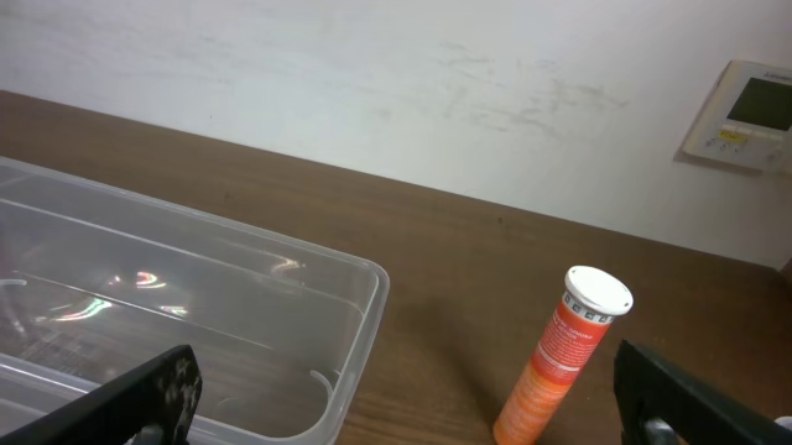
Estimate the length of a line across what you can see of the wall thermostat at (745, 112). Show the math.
Actual size: about 12.6 cm
Endpoints: (734, 163), (756, 63)
Size in pixels = sqrt((756 - 734)^2 + (163 - 63)^2) = 102 px
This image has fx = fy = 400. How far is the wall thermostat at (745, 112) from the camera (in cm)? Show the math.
Distance from the camera = focal length * actual size / size in pixels = 400 * 12.6 / 102 = 49.4 cm
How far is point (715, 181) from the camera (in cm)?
55.6
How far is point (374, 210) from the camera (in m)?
0.53
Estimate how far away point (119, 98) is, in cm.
62.7
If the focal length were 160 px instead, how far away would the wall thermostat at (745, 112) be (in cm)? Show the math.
Distance from the camera = focal length * actual size / size in pixels = 160 * 12.6 / 102 = 19.8 cm
